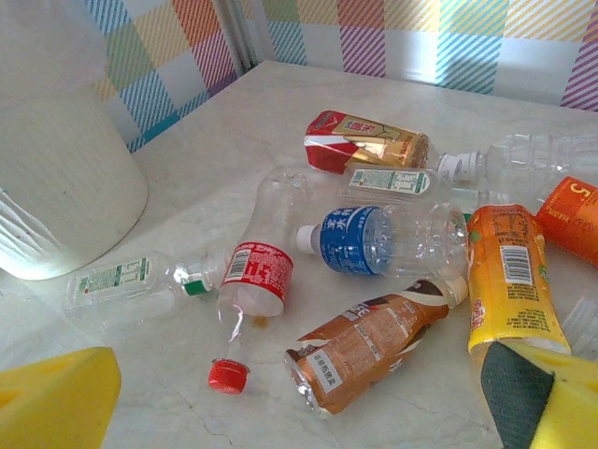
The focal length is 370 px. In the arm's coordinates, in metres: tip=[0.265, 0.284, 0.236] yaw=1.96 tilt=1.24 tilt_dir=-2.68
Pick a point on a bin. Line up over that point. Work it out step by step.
Bin: at (55, 187)
Going straight down, the gripper lands: below the picture
Error right in the picture ≈ -0.289 m
Error up in the picture ≈ 0.267 m
Picture right, in the arm's axes = (cos(yaw), sin(yaw)) = (cos(1.96), sin(1.96)) = (-0.379, 0.925)
Picture up, in the arm's axes = (-sin(yaw), cos(yaw)) = (-0.925, -0.379)
Move = error right * picture right + error up * picture up = -0.289 * (-0.379, 0.925) + 0.267 * (-0.925, -0.379) = (-0.137, -0.369) m
New position = tip + move = (0.265, 0.284) + (-0.137, -0.369) = (0.128, -0.085) m
Distance to move = sqrt((-0.137)^2 + (-0.369)^2) = 0.394 m
Lined up before moving (within 0.02 m)? 0.394 >= 0.02, so no
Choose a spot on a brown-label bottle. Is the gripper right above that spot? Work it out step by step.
Brown-label bottle: at (374, 351)
Going straight down, the gripper lands: below the picture
Error right in the picture ≈ 0.022 m
Error up in the picture ≈ 0.081 m
Picture right, in the arm's axes = (cos(yaw), sin(yaw)) = (cos(1.96), sin(1.96)) = (-0.379, 0.925)
Picture up, in the arm's axes = (-sin(yaw), cos(yaw)) = (-0.925, -0.379)
Move = error right * picture right + error up * picture up = 0.022 * (-0.379, 0.925) + 0.081 * (-0.925, -0.379) = (-0.083, -0.010) m
New position = tip + move = (0.265, 0.284) + (-0.083, -0.010) = (0.182, 0.274) m
Distance to move = sqrt((-0.083)^2 + (-0.010)^2) = 0.084 m
Lined up (within 0.02 m)? 0.084 >= 0.02, so no
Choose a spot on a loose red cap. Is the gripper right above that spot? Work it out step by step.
Loose red cap: at (227, 374)
Going straight down, the gripper lands: below the picture
Error right in the picture ≈ -0.093 m
Error up in the picture ≈ 0.079 m
Picture right, in the arm's axes = (cos(yaw), sin(yaw)) = (cos(1.96), sin(1.96)) = (-0.379, 0.925)
Picture up, in the arm's axes = (-sin(yaw), cos(yaw)) = (-0.925, -0.379)
Move = error right * picture right + error up * picture up = -0.093 * (-0.379, 0.925) + 0.079 * (-0.925, -0.379) = (-0.038, -0.116) m
New position = tip + move = (0.265, 0.284) + (-0.038, -0.116) = (0.227, 0.168) m
Distance to move = sqrt((-0.038)^2 + (-0.116)^2) = 0.122 m
Lined up (within 0.02 m)? 0.122 >= 0.02, so no
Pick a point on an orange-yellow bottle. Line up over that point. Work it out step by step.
Orange-yellow bottle: at (509, 281)
Going straight down, the gripper lands: below the picture
Error right in the picture ≈ 0.129 m
Error up in the picture ≈ 0.121 m
Picture right, in the arm's axes = (cos(yaw), sin(yaw)) = (cos(1.96), sin(1.96)) = (-0.379, 0.925)
Picture up, in the arm's axes = (-sin(yaw), cos(yaw)) = (-0.925, -0.379)
Move = error right * picture right + error up * picture up = 0.129 * (-0.379, 0.925) + 0.121 * (-0.925, -0.379) = (-0.161, 0.073) m
New position = tip + move = (0.265, 0.284) + (-0.161, 0.073) = (0.104, 0.357) m
Distance to move = sqrt((-0.161)^2 + 0.073^2) = 0.177 m
Lined up before moving (within 0.02 m)? 0.177 >= 0.02, so no
